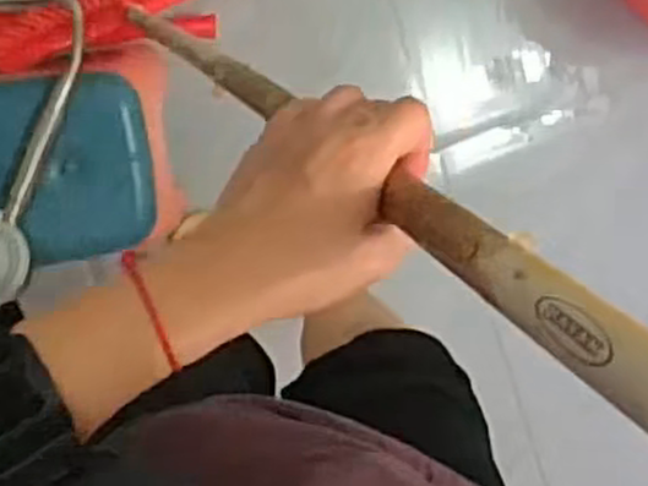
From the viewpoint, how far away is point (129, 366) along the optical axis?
1.137 feet

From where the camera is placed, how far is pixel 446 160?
1403 mm

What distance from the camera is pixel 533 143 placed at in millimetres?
1387

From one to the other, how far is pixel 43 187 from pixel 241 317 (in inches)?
27.09

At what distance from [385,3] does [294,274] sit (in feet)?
3.045

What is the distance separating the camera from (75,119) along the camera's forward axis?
0.988 m

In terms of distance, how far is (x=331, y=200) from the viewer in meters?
0.370

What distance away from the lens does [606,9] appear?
1322 mm

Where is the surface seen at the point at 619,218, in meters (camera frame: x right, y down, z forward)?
(0.437, -0.041, 1.411)

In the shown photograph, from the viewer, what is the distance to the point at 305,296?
37.5 cm

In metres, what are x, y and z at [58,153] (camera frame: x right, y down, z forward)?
(-0.288, -0.097, 0.991)

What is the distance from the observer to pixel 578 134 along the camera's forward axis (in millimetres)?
1382

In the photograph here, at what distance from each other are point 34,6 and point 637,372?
3.287 ft

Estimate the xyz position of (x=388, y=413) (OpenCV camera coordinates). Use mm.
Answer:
(49, 130, 752)

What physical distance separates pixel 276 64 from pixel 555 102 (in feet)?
1.423

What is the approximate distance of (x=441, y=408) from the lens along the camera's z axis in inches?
29.26
